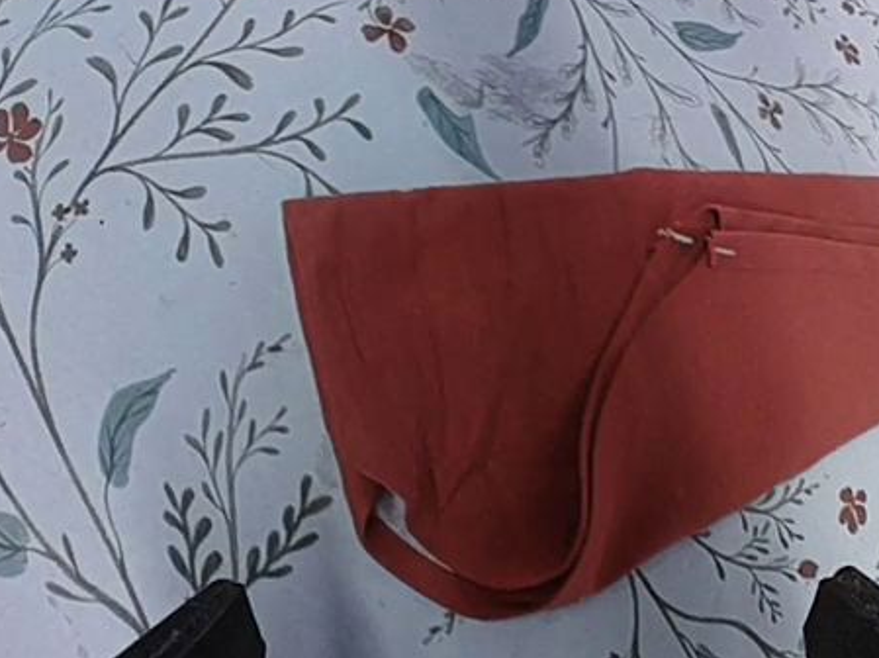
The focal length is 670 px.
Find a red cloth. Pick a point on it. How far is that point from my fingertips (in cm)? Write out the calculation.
Where the fingertips would meet: at (534, 620), depth ~ 9.3 cm
Red cloth: at (572, 382), depth ~ 16.2 cm
Ahead = object depth - fingertip depth = 16.2 - 9.3 = 6.9 cm
Right of the fingertips ~ 1.0 cm
Down from the fingertips ~ -2.7 cm
Distance = sqrt(ahead**2 + right**2 + down**2) = sqrt(6.9**2 + 1.0**2 + (-2.7)**2) = 7.5 cm
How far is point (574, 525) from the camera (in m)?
0.150
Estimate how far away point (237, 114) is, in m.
0.151
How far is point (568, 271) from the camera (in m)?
0.168
